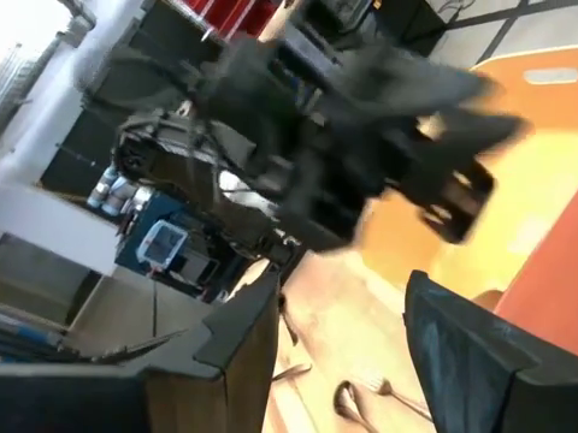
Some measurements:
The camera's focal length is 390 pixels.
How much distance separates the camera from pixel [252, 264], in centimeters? 89.2 centimeters
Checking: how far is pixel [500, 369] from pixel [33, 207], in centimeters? 565.2 centimeters
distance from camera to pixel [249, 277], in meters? 0.899 meters
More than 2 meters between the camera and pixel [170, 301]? yes
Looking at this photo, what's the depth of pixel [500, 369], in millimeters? 60 millimeters
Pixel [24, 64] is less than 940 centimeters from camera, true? yes
